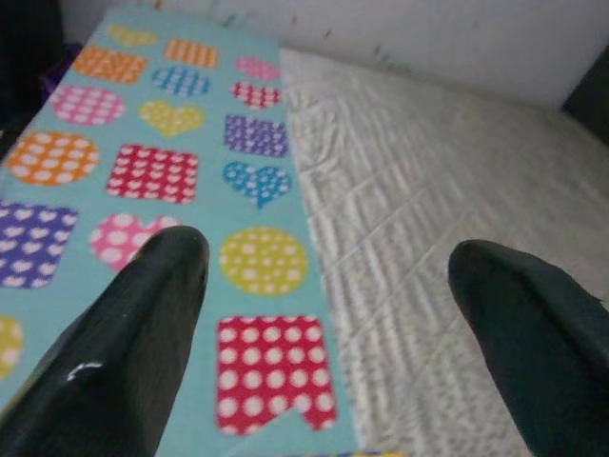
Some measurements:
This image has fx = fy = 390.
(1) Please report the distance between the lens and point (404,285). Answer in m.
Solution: approx. 0.614 metres
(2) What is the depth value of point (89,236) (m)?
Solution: approx. 0.522 metres
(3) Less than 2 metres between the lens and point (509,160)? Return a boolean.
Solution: true
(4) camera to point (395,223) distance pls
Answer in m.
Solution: approx. 0.723 metres
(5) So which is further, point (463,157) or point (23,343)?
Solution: point (463,157)
